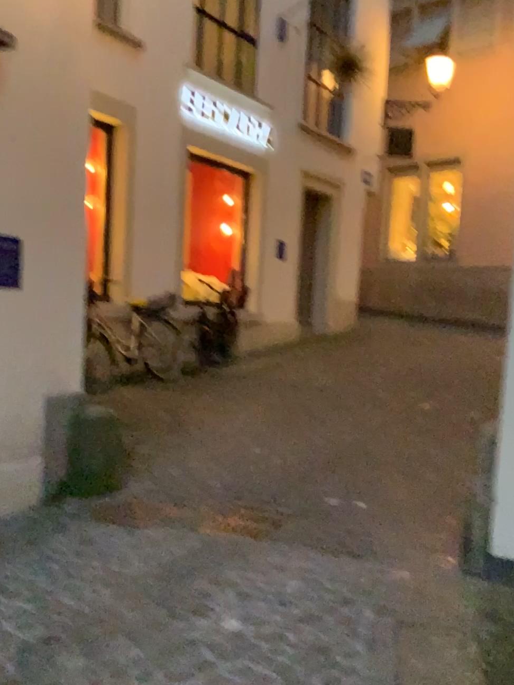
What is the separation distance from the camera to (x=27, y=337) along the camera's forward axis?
4.77m

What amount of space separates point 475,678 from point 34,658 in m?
1.49

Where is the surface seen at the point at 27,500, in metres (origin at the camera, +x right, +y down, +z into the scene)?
(-1.31, 0.90, 4.73)

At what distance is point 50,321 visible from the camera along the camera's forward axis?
195 inches

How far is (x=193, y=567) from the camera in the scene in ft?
12.4

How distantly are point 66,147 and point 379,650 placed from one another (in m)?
3.32

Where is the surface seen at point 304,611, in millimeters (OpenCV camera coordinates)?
(191, 1080, 3340)

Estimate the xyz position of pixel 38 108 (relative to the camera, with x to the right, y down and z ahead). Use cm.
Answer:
(-122, -131, 475)

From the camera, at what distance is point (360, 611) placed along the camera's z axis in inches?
131

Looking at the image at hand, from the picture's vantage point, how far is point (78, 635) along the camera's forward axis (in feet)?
10.1

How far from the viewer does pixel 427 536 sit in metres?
4.64

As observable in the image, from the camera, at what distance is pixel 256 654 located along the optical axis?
9.67 ft

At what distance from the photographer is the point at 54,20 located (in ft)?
16.2

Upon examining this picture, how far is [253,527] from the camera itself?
15.8ft
